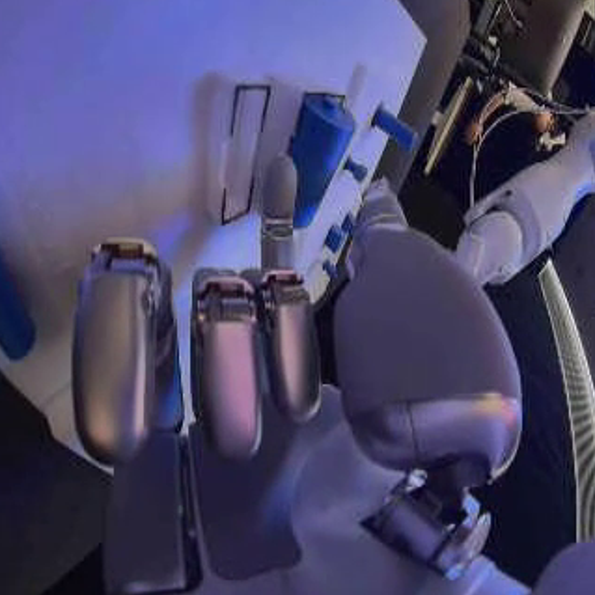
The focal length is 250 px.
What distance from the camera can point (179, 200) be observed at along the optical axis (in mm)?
102

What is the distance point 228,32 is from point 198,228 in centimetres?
7.7

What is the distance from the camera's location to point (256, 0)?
67 mm

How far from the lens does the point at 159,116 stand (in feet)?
0.235

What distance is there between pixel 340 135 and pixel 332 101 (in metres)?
0.017

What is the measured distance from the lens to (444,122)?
3.899 ft

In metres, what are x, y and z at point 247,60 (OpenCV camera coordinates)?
(-0.023, -0.077, 0.083)

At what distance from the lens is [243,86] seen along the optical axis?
7.8cm

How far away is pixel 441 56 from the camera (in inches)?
11.34

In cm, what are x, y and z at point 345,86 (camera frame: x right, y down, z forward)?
(3.3, -11.6, 14.4)

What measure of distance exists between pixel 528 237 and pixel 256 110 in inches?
16.17

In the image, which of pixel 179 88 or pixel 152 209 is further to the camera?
pixel 152 209

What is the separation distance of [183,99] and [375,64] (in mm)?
160

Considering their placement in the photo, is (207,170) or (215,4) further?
(207,170)

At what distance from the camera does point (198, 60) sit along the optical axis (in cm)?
6.9

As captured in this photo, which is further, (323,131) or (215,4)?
(323,131)

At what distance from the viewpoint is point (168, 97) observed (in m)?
0.070
